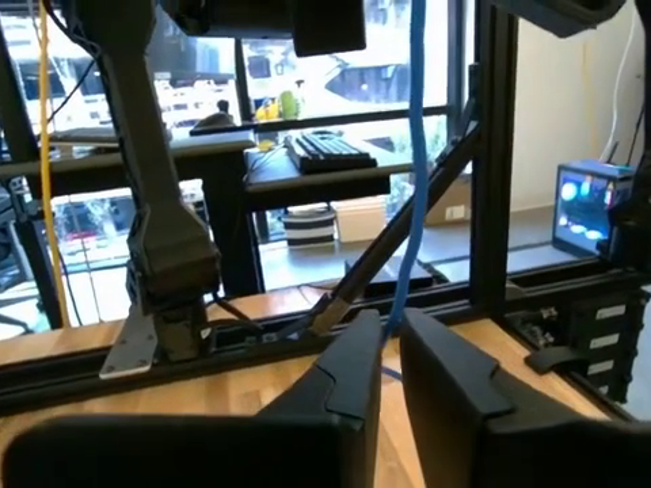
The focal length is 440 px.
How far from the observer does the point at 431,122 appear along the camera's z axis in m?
3.44

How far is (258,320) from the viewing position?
1.779 ft

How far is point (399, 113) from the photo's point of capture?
10.796ft

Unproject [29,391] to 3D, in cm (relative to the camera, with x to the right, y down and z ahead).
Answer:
(-30.2, 15.0, 45.3)

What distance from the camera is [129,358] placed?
1.568 feet

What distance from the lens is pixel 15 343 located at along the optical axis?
569 mm

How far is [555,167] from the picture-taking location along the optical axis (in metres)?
3.12

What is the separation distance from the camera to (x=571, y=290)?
54.3cm

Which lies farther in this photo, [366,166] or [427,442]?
[366,166]

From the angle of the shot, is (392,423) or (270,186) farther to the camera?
(270,186)

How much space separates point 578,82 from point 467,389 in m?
3.58

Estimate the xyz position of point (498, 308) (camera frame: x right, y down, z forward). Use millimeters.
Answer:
(213, 79, 530)

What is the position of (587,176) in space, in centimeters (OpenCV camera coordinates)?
(138.6, -35.5, 226.0)

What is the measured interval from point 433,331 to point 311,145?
988 millimetres

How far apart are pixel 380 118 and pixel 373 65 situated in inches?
14.71

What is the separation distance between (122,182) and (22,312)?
1.88 metres

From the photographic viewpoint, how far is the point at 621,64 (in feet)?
9.73

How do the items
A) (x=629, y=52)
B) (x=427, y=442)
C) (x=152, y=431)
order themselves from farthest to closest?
(x=629, y=52)
(x=427, y=442)
(x=152, y=431)

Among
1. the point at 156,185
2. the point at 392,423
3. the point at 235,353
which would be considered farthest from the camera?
the point at 235,353

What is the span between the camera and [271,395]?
1.426 ft

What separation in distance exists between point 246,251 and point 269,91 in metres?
2.47

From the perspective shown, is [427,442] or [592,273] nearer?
[427,442]

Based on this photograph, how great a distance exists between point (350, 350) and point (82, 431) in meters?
0.05
